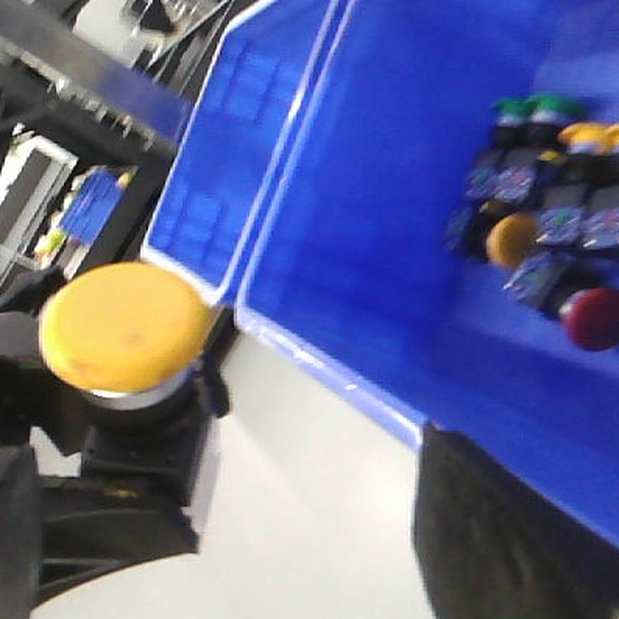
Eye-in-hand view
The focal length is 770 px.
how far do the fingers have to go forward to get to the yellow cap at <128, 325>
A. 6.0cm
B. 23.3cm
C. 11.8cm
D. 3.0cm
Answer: A
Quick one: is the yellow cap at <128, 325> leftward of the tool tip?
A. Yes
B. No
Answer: A
